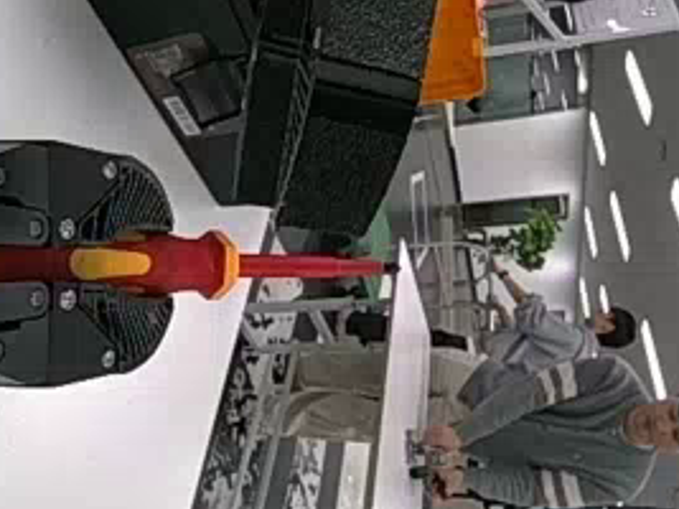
Can you tell how far pixel <118, 398> is from the camera? A rough figure will do. Answer: 484 mm, roughly.
From the viewpoint of this shot, is pixel <565, 441> under 2000 mm away? True or false? Answer: True.
What's the depth of pixel <616, 395> in this frame? A rough figure will do. Answer: Estimated at 1684 mm.
does pixel <357, 495> exceed 2100 mm in distance from the camera
True or false? Answer: True.
